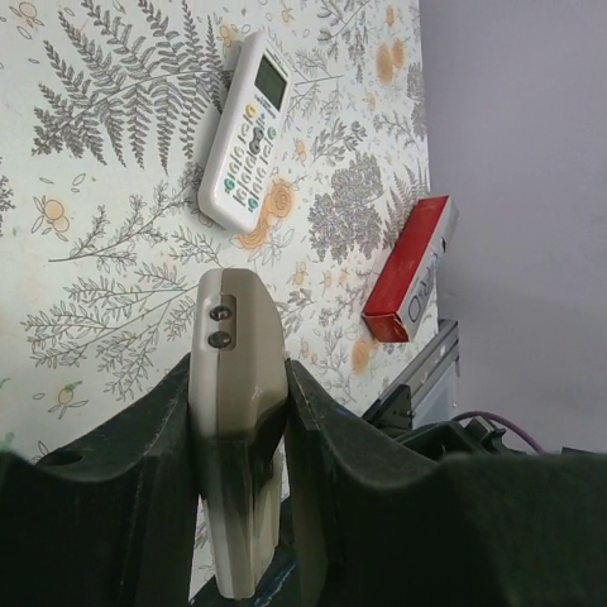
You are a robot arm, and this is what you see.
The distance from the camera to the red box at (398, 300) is 49cm.
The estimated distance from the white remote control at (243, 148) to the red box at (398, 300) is 25cm.
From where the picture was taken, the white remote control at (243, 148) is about 32cm away.
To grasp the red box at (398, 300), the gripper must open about 5cm.
